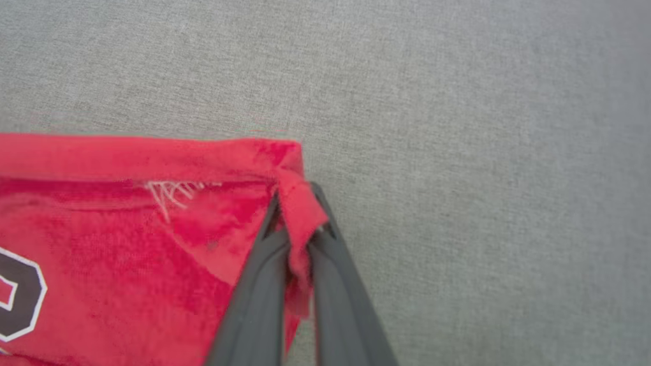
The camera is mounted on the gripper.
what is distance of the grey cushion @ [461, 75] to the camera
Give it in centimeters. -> 22 cm
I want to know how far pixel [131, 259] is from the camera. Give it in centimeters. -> 16 cm
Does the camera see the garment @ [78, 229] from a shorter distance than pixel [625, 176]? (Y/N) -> Y
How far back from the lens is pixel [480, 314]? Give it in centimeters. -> 17 cm
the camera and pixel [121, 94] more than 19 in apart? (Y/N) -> N
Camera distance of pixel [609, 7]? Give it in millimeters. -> 264 mm
